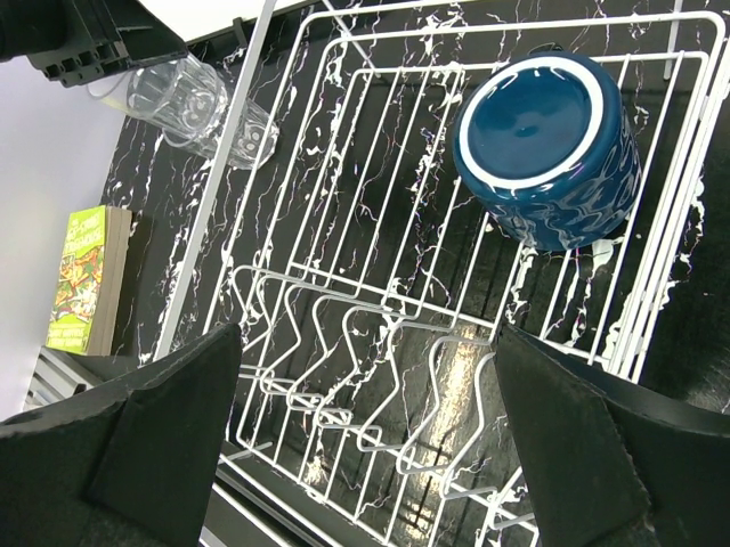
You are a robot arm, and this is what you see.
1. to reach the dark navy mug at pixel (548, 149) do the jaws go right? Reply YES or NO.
YES
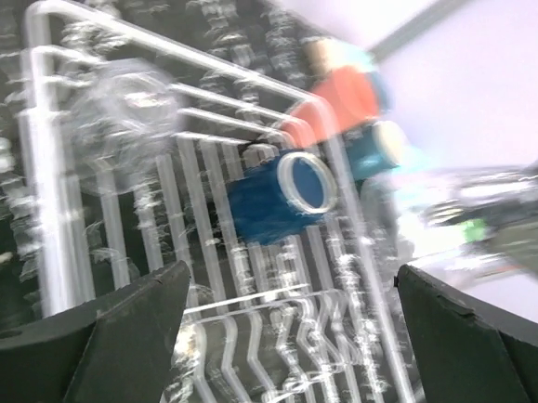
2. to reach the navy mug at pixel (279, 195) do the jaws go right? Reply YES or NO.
NO
